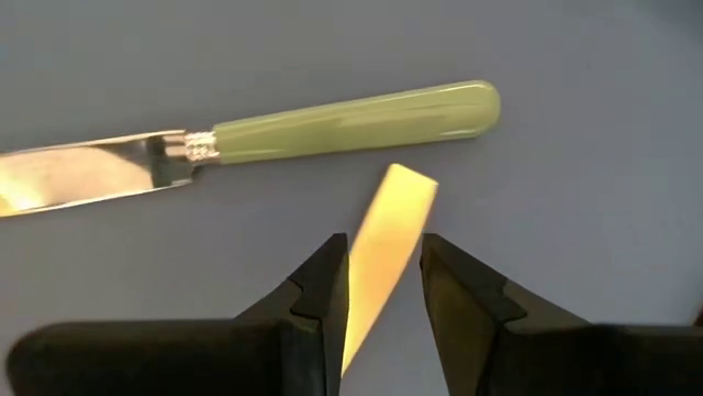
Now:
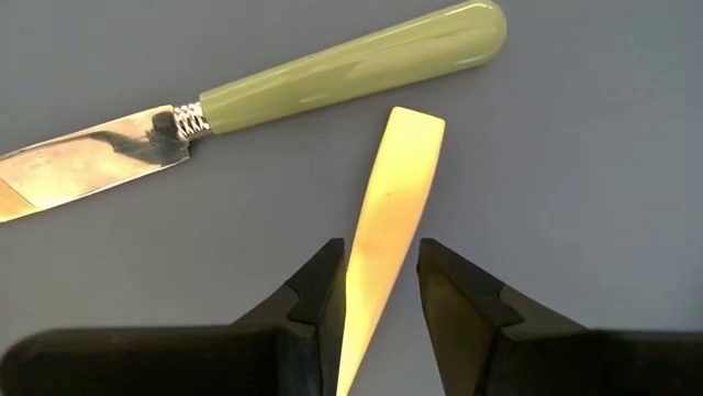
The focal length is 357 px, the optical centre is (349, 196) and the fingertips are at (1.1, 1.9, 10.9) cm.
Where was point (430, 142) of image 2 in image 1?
[422, 197]
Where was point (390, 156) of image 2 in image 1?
[385, 203]
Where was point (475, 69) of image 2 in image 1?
[468, 141]
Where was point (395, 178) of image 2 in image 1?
[388, 221]
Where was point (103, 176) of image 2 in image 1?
[102, 187]
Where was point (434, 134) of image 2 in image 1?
[426, 191]
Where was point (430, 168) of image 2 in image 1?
[420, 218]
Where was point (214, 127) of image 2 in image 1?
[223, 156]
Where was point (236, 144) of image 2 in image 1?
[239, 176]
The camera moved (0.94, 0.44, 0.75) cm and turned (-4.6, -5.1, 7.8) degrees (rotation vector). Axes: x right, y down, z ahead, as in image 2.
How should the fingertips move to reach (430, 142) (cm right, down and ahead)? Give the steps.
In image 1: (422, 197)
Lens distortion: small
Without the rotation = (422, 197) rotated by (4.6, 5.1, -7.8) degrees = (454, 156)
Parallax in x = 454 − 430 = 24 px
Pixels from centre = 454 − 349 = 105 px
Depth = (focal length × move right − pixels from centre × move ahead) ÷ parallax = (357 × 0.94 − 105 × 0.75) ÷ 24 = (335.58 − 78.75) ÷ 24 = 256.83 ÷ 24 = 10.7 cm
Right of the camera = (x − centre x) × depth ÷ focal length = (430 − 349) × 10.7 ÷ 357 = 2.4 cm
Down from the camera = (y − centre y) × depth ÷ focal length = (142 − 196) × 10.7 ÷ 357 = -1.6 cm
Offset = (right, down, depth) − fingertips = (2.4, -1.6, 10.7) − (1.1, 1.9, 10.9) = (1.3, -3.5, -0.2) cm
Would closing now pinch that exact spot? no
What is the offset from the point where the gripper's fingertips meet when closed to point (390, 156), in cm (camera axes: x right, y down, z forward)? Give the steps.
In image 1: (385, 203)
Lens distortion: small
Without the rotation = (385, 203) rotated by (4.6, 5.1, -7.8) degrees = (416, 167)
Parallax in x = 416 − 390 = 26 px
Pixels from centre = 416 − 349 = 67 px
Depth = (focal length × move right − pixels from centre × move ahead) ÷ parallax = (357 × 0.94 − 67 × 0.75) ÷ 26 = (335.58 − 50.25) ÷ 26 = 285.33 ÷ 26 = 11.0 cm
Right of the camera = (x − centre x) × depth ÷ focal length = (390 − 349) × 11.0 ÷ 357 = 1.3 cm
Down from the camera = (y − centre y) × depth ÷ focal length = (156 − 196) × 11.0 ÷ 357 = -1.2 cm
Offset = (right, down, depth) − fingertips = (1.3, -1.2, 11.0) − (1.1, 1.9, 10.9) = (0.2, -3.1, 0.1) cm
Would closing now pinch that exact spot? no
